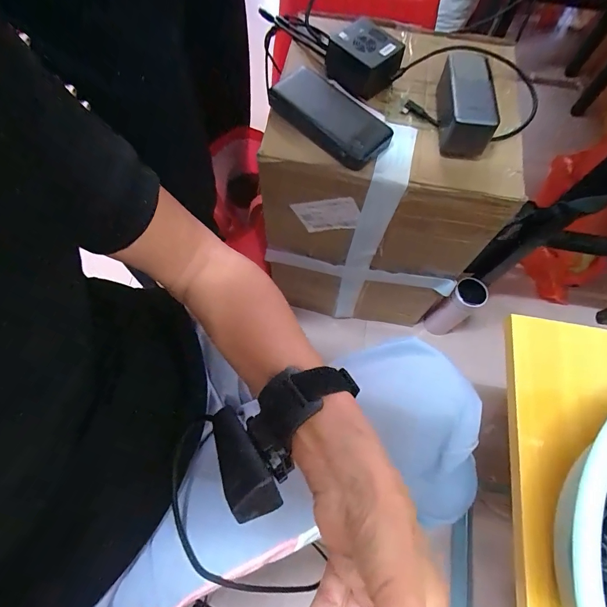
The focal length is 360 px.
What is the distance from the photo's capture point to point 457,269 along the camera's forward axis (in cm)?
61.2

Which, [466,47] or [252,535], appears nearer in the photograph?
[252,535]

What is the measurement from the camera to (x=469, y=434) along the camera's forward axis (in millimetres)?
323

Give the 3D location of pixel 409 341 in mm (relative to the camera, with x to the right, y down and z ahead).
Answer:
(108, 39, 368)

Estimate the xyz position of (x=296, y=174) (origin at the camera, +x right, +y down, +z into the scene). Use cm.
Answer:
(-0.9, -16.7, 46.6)

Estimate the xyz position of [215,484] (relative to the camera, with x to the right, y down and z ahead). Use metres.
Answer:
(-0.081, 0.166, 0.333)

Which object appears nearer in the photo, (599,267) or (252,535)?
(252,535)

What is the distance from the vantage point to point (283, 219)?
59.3 centimetres

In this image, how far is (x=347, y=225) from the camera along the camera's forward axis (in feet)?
1.82

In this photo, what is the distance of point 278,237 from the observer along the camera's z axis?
65.0cm

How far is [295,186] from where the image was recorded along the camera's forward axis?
49.4 cm

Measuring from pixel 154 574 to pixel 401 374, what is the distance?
10.99 inches

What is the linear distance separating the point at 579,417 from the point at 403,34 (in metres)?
0.57

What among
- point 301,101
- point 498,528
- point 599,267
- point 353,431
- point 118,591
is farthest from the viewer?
point 599,267

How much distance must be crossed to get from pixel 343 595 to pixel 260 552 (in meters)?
0.14

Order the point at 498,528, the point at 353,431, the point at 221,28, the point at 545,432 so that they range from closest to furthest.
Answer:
the point at 353,431 → the point at 545,432 → the point at 221,28 → the point at 498,528

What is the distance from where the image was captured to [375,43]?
0.49 metres

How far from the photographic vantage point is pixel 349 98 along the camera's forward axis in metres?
0.47

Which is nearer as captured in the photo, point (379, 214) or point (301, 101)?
point (301, 101)

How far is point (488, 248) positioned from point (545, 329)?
0.35 m

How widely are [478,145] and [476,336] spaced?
551 mm

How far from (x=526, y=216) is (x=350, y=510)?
0.57 meters

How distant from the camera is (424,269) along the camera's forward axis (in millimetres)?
631
